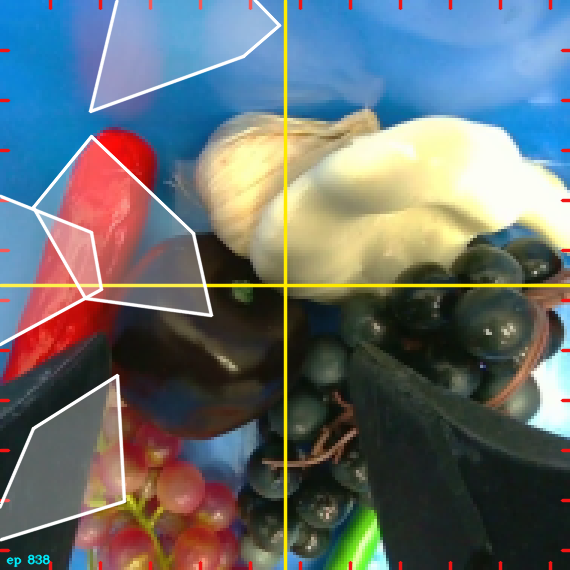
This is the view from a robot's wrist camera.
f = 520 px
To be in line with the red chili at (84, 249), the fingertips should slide 1.9 inches to the left.
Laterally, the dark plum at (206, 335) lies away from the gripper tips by 0.2 inches to the left.
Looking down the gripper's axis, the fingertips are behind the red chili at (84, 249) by 1.4 inches.
